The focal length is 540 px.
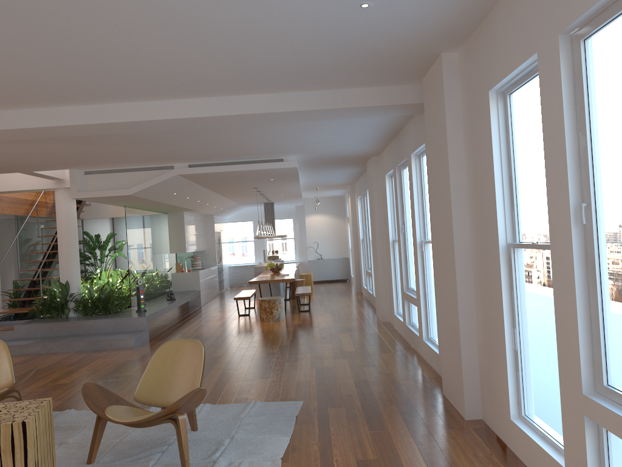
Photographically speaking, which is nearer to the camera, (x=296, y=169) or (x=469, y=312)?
(x=469, y=312)

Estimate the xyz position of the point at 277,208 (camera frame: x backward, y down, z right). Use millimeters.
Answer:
(-18008, -843, -1107)

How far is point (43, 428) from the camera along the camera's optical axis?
3.33 meters

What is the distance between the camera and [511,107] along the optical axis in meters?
3.44

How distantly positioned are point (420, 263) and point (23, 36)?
14.5 ft

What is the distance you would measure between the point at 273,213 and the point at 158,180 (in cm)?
739

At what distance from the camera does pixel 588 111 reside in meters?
2.44

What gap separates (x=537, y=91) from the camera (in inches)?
120

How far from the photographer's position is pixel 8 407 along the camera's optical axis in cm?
338

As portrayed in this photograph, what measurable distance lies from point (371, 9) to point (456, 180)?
1489 mm

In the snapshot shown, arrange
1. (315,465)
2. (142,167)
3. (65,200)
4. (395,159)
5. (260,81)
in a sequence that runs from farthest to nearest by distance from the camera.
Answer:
1. (65,200)
2. (142,167)
3. (395,159)
4. (260,81)
5. (315,465)

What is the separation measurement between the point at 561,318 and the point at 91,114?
4.24 m

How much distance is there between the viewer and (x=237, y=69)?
4171 millimetres

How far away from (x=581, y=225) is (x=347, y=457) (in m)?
2.10

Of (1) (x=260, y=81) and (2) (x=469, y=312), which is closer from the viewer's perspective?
(2) (x=469, y=312)

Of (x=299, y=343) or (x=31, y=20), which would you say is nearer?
(x=31, y=20)

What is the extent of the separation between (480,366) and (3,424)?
3.18m

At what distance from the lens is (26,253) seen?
11.0 meters

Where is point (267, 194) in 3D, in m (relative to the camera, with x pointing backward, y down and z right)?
(-12.58, -0.92, -1.01)

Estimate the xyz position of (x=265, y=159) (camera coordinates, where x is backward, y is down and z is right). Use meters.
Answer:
(-8.21, -1.13, -0.69)

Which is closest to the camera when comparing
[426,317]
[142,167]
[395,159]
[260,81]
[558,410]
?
[558,410]

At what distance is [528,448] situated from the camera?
3.21m

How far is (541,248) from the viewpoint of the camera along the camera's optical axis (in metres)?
2.99
